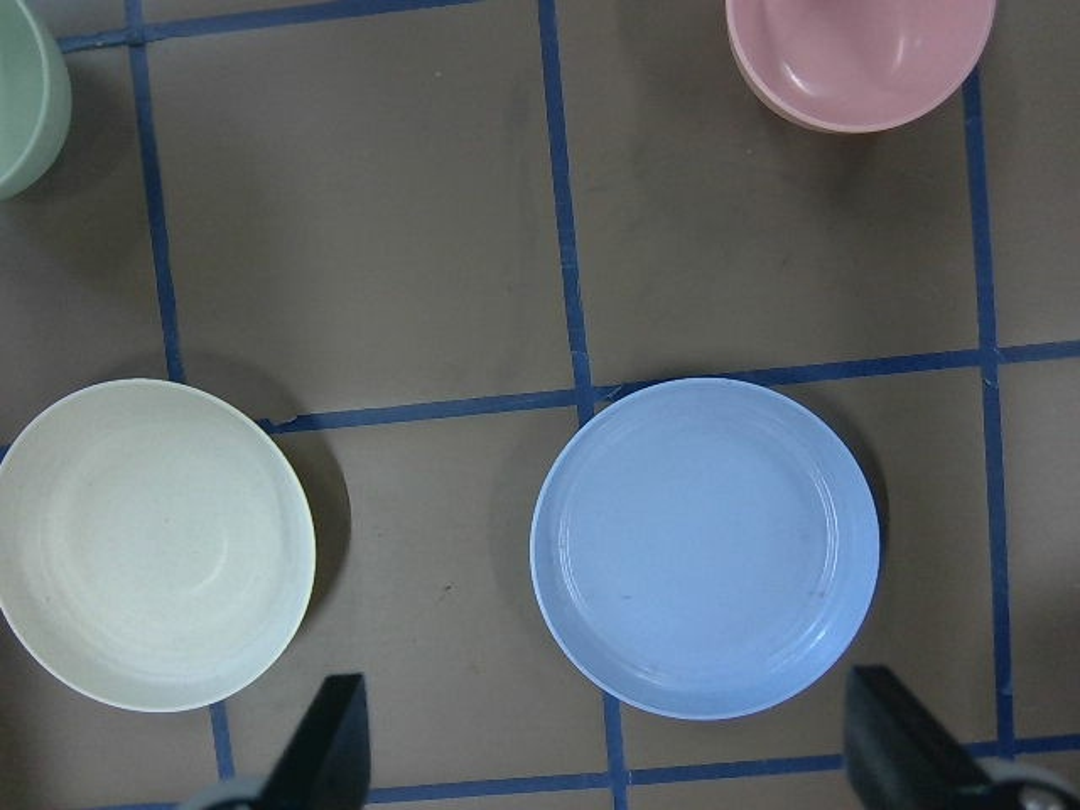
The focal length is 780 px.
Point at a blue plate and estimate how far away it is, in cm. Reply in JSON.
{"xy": [706, 540], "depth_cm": 46.9}
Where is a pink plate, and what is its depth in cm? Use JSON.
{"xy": [841, 66], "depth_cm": 44.4}
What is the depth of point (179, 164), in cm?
46.7
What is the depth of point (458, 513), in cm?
47.7
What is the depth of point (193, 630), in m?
0.48
